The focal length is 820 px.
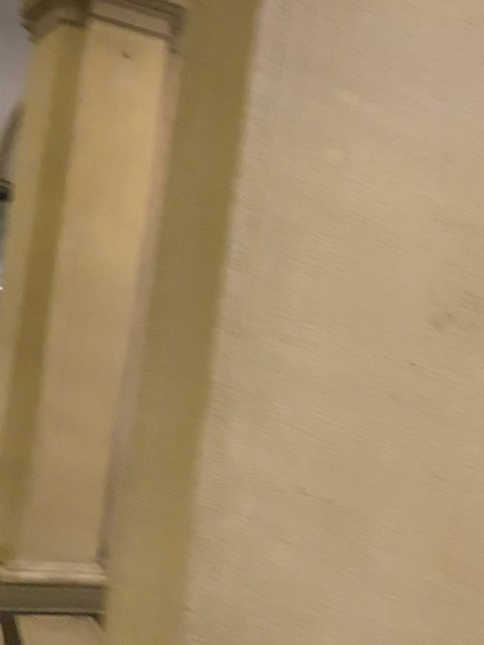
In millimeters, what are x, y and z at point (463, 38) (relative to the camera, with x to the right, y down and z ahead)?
(314, -401, 1192)

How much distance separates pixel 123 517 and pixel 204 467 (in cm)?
32

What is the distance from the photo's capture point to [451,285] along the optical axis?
3.80 ft

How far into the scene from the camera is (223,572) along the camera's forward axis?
1.17 metres

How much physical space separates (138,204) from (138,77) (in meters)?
0.23

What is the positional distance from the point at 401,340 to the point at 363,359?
0.06 meters

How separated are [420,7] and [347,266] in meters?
0.38

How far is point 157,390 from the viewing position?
56.2 inches

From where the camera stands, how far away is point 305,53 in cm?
122

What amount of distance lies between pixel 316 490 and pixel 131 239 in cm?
92

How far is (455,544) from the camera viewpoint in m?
1.12

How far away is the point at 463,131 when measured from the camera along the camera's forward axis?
118 cm

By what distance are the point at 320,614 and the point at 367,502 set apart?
17cm

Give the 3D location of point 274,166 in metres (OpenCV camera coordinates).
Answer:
(0.05, -0.23, 1.21)

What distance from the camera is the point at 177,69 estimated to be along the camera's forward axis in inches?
58.4

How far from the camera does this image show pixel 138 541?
4.59 feet

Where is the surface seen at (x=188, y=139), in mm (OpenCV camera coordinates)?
(-91, -317, 1457)

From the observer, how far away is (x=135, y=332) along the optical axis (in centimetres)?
147
